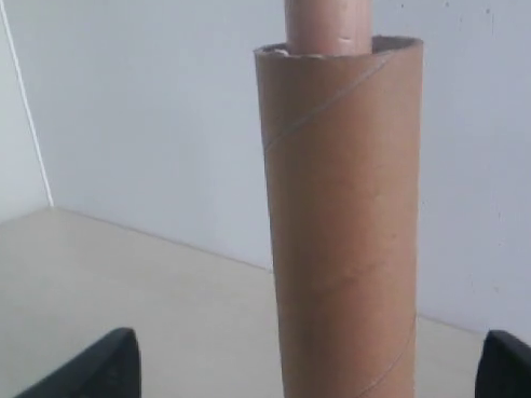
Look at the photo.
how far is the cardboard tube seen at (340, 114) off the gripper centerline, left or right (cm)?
0.8 centimeters right
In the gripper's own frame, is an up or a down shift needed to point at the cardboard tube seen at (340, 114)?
up
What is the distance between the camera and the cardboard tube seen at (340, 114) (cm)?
14.5 centimeters
